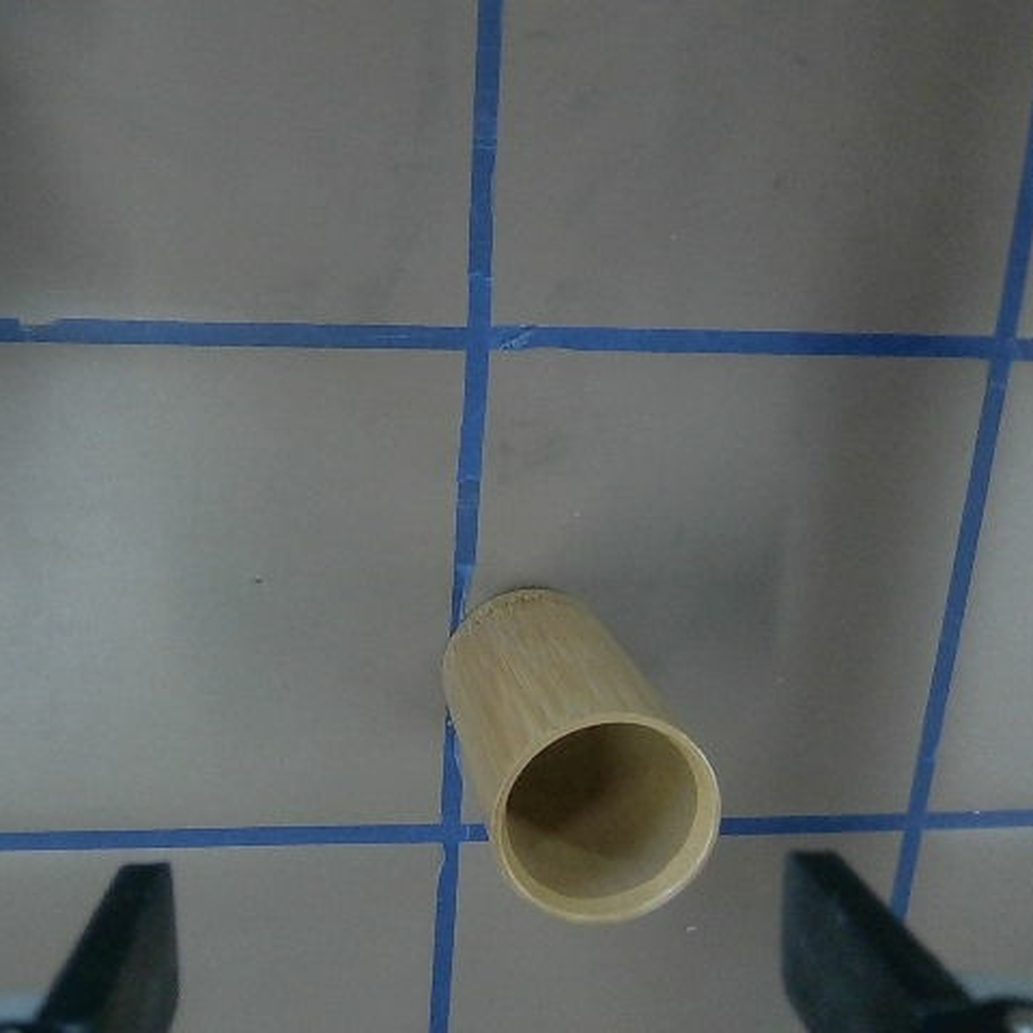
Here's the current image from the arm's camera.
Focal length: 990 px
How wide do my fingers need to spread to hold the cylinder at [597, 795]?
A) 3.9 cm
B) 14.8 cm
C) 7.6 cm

C

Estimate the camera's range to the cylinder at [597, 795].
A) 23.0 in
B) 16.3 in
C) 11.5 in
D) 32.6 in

B

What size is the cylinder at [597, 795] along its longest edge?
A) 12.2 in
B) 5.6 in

B

